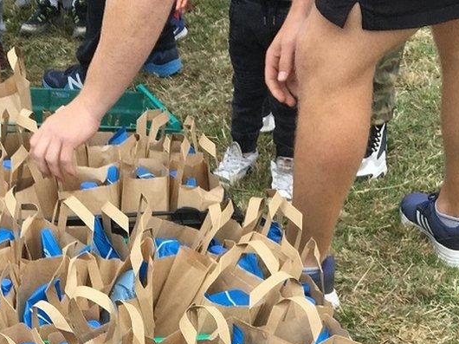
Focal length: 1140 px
the camouflage trousers at (386, 87) z distance from camera - 273 centimeters
depth excess of the green plastic crate at (42, 105) over the spot at (382, 29) - 76 centimeters
the navy blue sneaker at (442, 235) distance from viewpoint - 251 centimeters
real distance the green plastic crate at (42, 105) to the camouflage trousers at (386, 87) - 83 centimeters
